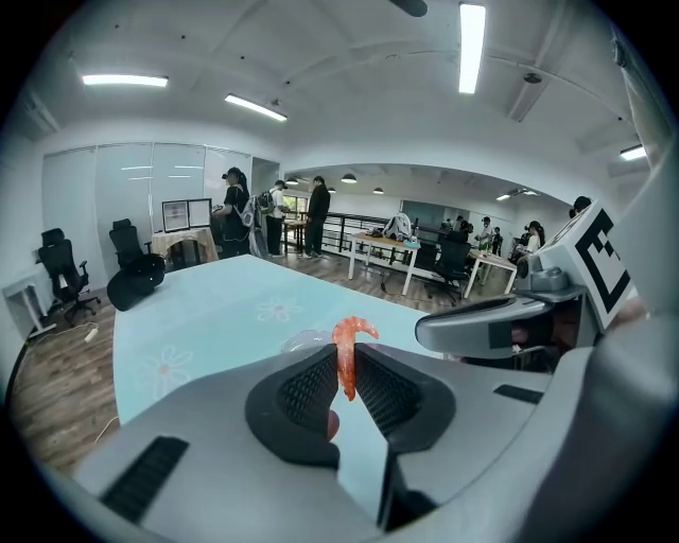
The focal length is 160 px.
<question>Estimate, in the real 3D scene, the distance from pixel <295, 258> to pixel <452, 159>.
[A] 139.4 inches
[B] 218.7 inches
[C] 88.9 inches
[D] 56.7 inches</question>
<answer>[A]</answer>
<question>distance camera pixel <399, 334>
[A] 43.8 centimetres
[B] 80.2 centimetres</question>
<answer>[A]</answer>
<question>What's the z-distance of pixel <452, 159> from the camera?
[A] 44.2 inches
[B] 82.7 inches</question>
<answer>[B]</answer>
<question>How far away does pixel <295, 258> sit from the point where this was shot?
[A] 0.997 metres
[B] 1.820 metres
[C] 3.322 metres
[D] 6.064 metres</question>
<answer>[C]</answer>
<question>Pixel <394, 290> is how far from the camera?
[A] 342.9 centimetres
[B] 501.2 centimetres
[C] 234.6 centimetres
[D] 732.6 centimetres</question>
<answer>[C]</answer>
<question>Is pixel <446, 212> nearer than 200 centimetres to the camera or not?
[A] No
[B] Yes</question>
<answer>[A]</answer>
